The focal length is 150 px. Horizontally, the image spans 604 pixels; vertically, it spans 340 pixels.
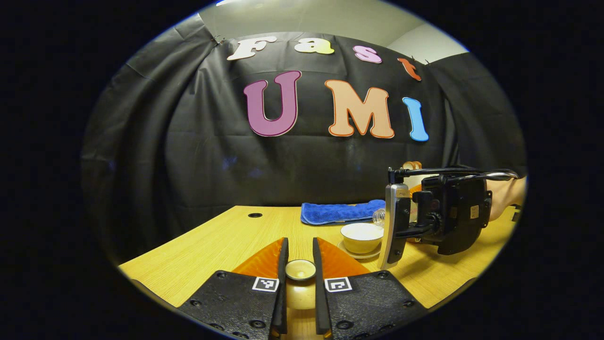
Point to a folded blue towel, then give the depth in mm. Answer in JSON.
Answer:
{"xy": [340, 212], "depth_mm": 419}

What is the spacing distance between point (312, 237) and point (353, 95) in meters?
0.644

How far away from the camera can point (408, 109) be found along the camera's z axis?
0.578m

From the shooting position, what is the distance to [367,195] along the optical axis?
63.8 centimetres

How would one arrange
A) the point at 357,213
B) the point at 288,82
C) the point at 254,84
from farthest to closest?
the point at 254,84 → the point at 288,82 → the point at 357,213

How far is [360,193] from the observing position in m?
0.638

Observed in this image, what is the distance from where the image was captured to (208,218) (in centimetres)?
56.1

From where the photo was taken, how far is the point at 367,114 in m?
0.572

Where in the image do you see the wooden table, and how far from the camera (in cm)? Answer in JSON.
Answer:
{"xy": [212, 245], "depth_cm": 24.5}

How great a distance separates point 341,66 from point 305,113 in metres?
0.385

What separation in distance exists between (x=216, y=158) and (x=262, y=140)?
0.229 metres

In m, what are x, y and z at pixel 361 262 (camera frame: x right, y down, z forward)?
(0.105, 0.175, 0.203)

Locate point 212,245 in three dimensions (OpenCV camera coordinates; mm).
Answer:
(-188, 175, 245)

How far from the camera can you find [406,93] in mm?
572

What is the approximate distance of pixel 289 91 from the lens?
19.02 inches

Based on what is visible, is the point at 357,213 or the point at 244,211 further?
the point at 244,211

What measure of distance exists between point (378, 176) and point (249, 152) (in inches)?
22.99

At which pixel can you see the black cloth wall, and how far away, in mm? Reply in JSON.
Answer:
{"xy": [212, 156], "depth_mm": 581}

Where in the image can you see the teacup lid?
[300, 270]

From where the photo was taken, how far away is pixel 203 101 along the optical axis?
20.69 inches

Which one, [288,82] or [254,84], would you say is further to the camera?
[254,84]
